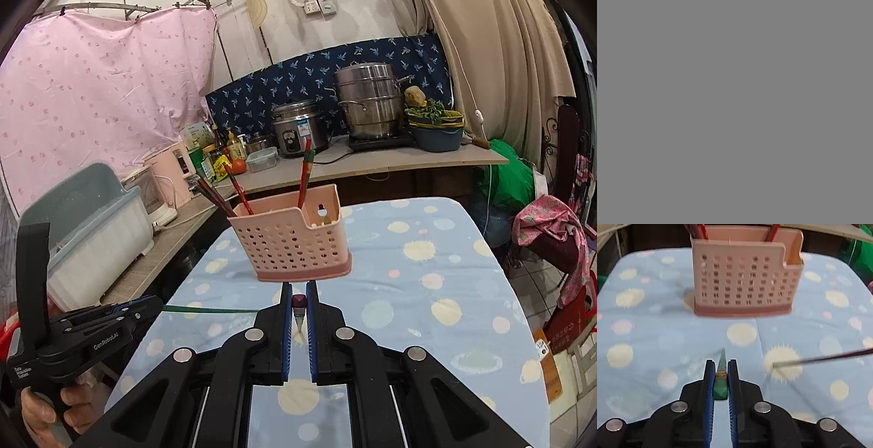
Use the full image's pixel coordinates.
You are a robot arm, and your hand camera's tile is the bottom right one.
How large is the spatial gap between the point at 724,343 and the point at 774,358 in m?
0.084

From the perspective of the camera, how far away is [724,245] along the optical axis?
0.894 ft

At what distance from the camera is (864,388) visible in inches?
11.81

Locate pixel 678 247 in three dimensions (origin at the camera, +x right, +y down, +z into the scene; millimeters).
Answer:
(-241, -374, 819)

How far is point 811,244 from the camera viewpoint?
0.875 meters

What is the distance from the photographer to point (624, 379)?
27.7 cm

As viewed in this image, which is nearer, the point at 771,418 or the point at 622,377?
the point at 771,418

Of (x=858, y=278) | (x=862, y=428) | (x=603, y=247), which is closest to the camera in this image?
(x=862, y=428)

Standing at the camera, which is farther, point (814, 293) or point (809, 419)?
point (814, 293)

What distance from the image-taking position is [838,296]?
451 millimetres

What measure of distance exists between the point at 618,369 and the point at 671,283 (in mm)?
224

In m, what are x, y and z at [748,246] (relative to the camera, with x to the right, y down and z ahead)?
(0.021, -0.123, 0.277)

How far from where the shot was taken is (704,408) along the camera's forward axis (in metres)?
0.084

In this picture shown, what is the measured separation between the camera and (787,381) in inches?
12.05

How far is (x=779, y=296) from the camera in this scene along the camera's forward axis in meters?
0.363

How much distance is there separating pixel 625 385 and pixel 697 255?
0.709ft

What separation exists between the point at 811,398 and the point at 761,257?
22.0 centimetres
